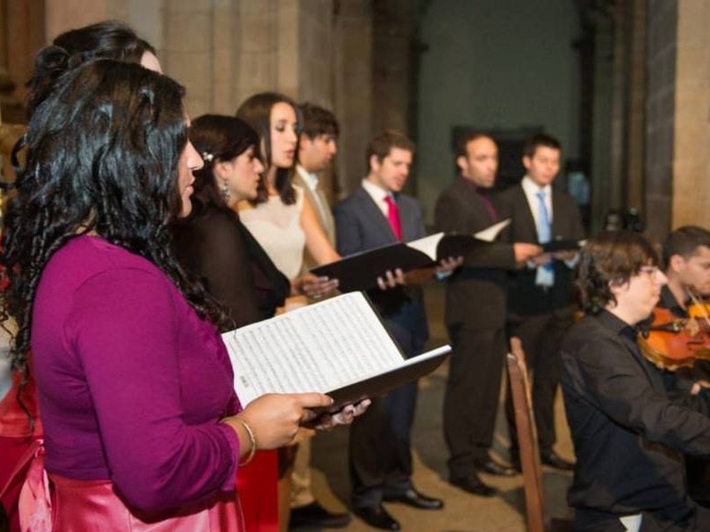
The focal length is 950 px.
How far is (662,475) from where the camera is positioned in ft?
8.54

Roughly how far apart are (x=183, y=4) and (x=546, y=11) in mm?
11153

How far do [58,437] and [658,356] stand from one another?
220 centimetres

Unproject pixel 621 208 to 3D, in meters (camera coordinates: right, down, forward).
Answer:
(3.61, -0.79, 12.91)

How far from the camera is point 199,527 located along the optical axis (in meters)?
1.46

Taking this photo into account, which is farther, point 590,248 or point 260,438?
point 590,248

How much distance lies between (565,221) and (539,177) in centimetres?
27

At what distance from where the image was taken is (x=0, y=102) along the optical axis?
383 cm

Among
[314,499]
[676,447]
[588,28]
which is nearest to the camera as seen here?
[676,447]

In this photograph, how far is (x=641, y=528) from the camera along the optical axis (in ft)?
8.55

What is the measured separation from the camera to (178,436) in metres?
1.27

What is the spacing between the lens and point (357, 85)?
11510mm

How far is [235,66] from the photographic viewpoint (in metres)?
5.39

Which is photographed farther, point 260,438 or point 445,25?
point 445,25

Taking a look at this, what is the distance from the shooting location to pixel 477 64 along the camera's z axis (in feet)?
50.6

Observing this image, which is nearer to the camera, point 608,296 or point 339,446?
point 608,296

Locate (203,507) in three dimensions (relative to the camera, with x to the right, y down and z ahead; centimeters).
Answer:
(-24, 38, 147)

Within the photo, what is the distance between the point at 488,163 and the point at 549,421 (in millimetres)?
1330

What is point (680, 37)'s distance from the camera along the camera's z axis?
493 cm

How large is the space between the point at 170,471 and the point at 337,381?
46cm

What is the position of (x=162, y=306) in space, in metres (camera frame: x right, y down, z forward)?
(-0.26, 0.06, 1.29)

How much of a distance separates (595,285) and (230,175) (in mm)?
1136

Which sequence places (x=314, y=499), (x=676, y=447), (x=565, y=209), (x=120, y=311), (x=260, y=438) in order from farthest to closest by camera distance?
(x=565, y=209)
(x=314, y=499)
(x=676, y=447)
(x=260, y=438)
(x=120, y=311)
